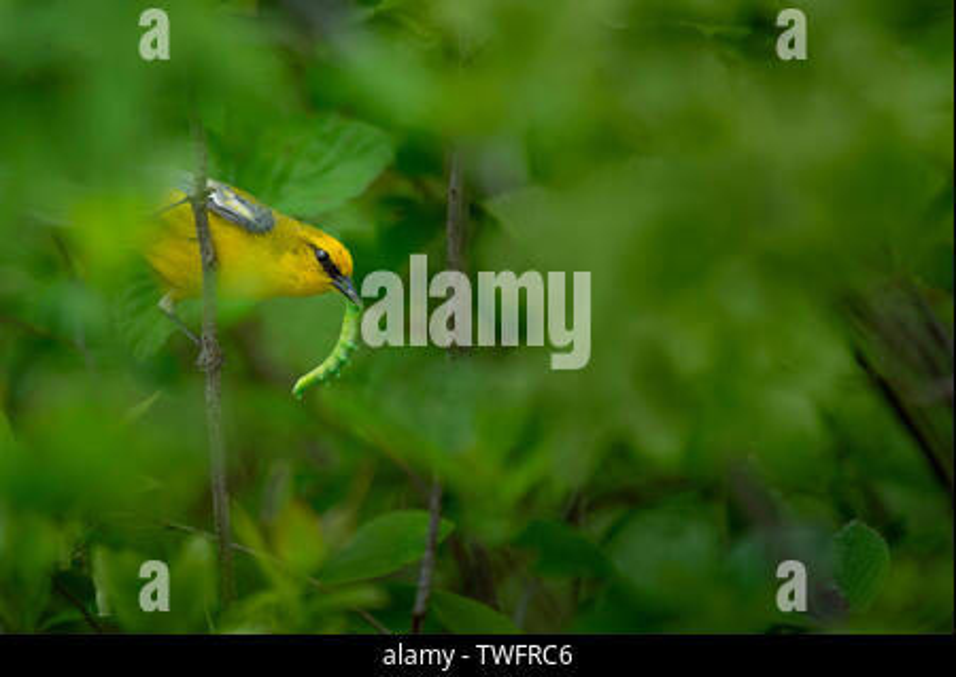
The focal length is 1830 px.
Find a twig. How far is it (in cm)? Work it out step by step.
Pixel: (211, 368)
Edge pixels: (198, 126), (224, 605)
Apparent size = sqrt((224 - 198)^2 + (605 - 126)^2) = 480 px
Real size: about 15.3 cm
Depth = focal length * real size / apparent size = 1830 * 15.3 / 480 = 58.3 cm
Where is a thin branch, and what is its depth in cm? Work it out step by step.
Pixel: (434, 493)
Edge pixels: (417, 633), (455, 149)
Apparent size = sqrt((455 - 417)^2 + (633 - 149)^2) = 485 px
Real size: about 17.8 cm
Depth = focal length * real size / apparent size = 1830 * 17.8 / 485 = 67.2 cm
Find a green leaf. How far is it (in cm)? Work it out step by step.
Pixel: (309, 164)
Edge pixels: (224, 170), (394, 153)
Apparent size = sqrt((394 - 224)^2 + (170 - 153)^2) = 171 px
Real size: about 6.7 cm
Depth = focal length * real size / apparent size = 1830 * 6.7 / 171 = 71.7 cm
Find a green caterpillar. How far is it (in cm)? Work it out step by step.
Pixel: (334, 355)
Edge pixels: (300, 397), (360, 308)
Apparent size = sqrt((360 - 300)^2 + (397 - 308)^2) = 107 px
Real size: about 4.0 cm
Depth = focal length * real size / apparent size = 1830 * 4.0 / 107 = 68.4 cm
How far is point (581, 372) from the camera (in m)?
0.77
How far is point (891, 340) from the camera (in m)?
0.89
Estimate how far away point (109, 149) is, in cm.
54.1
